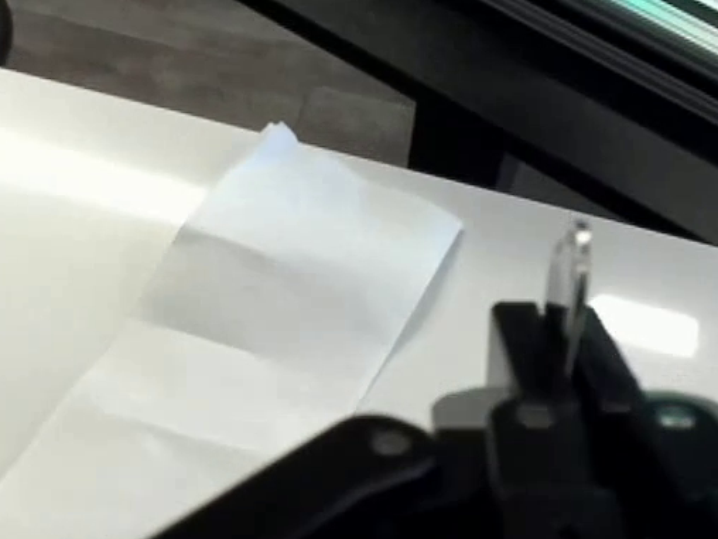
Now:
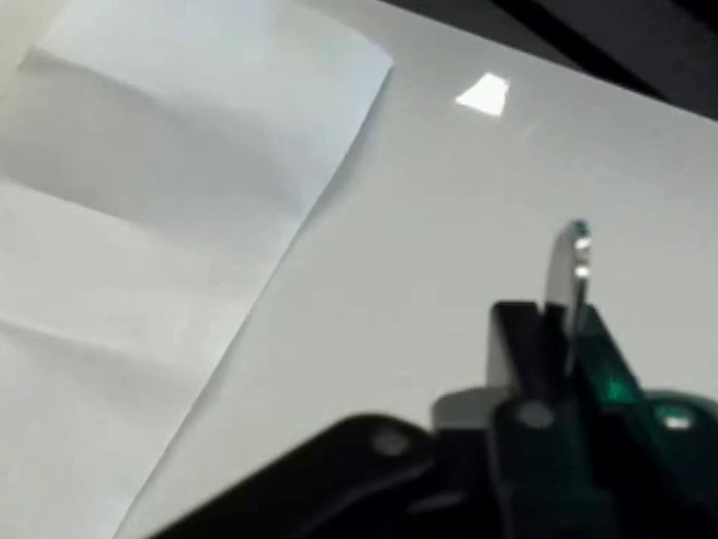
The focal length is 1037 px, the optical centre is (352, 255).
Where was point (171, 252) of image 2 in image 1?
[286, 374]
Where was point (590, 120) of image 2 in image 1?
[636, 261]
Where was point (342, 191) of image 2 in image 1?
[423, 324]
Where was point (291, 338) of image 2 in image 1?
hidden
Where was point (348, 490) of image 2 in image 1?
on the gripper
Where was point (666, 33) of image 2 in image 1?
out of view
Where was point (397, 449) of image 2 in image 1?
on the gripper
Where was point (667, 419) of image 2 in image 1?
on the gripper
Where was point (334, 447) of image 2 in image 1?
on the gripper
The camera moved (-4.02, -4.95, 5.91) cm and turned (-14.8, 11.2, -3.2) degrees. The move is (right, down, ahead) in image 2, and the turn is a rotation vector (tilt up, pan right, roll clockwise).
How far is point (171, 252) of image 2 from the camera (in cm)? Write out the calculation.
Match in image 1: (286, 374)
Lens distortion: small
Corrected for the turn = (286, 374) rotated by (14.8, -11.2, 3.2) degrees = (76, 93)
Shift in y = 93 - 252 = -159 px
Pixels from centre = 93 - 255 = -162 px
Depth = (focal length * move down - pixels from centre * move ahead) / shift = (1037 * (-4.95) - (-162) * 5.91) / (-159) = (-5133.15 - (-957.42)) / (-159) = -4175.73 / (-159) = 26.3 cm
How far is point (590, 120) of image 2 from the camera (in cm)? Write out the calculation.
Match in image 1: (636, 261)
Lens distortion: small
Corrected for the turn = (636, 261) rotated by (14.8, -11.2, 3.2) degrees = (438, 2)
Shift in x = 438 - 590 = -152 px
Pixels from centre = 438 - 352 = 86 px
Depth = (focal length * move right - pixels from centre * move ahead) / shift = (1037 * (-4.02) - 86 * 5.91) / (-152) = (-4168.74 - 508.26) / (-152) = -4677 / (-152) = 30.8 cm
